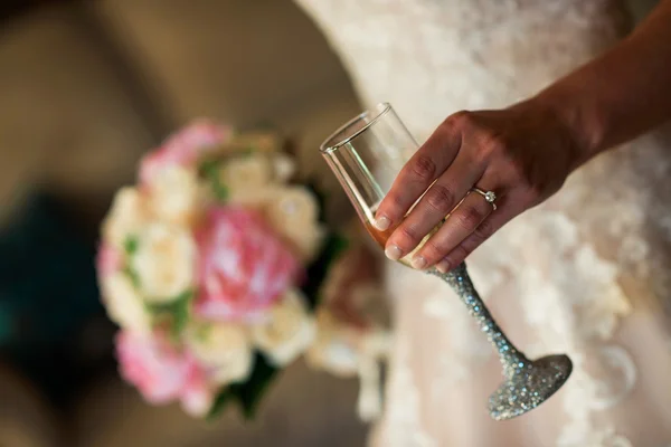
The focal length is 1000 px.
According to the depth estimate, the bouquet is 31.7 inches from the camera.
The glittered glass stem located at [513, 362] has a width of 2.1 inches.
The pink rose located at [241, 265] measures 3.5 inches across.
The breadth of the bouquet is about 9.7 inches.
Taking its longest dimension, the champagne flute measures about 8.2 inches.
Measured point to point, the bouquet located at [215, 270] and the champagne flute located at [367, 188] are 9.4 inches apart.
